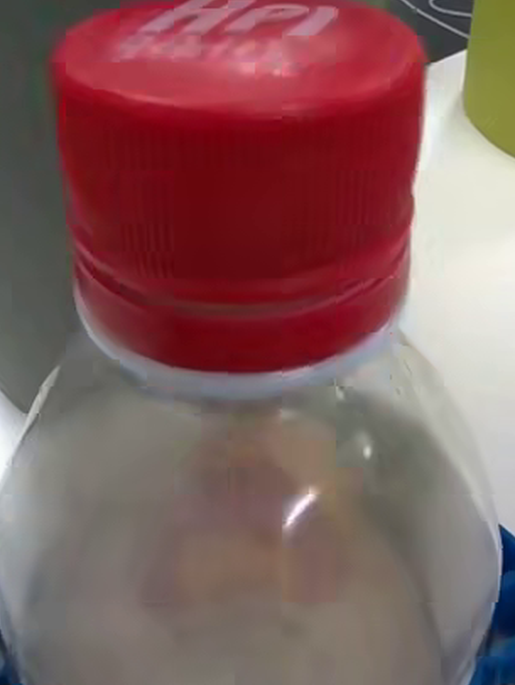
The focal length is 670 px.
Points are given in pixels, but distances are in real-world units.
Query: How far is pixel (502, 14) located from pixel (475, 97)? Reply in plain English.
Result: I get 61 millimetres.
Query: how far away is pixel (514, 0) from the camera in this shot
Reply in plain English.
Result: Approximately 334 millimetres.
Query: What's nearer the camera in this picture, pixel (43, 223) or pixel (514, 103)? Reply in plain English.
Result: The closer one is pixel (43, 223).
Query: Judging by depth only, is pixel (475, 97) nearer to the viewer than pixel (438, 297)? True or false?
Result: false
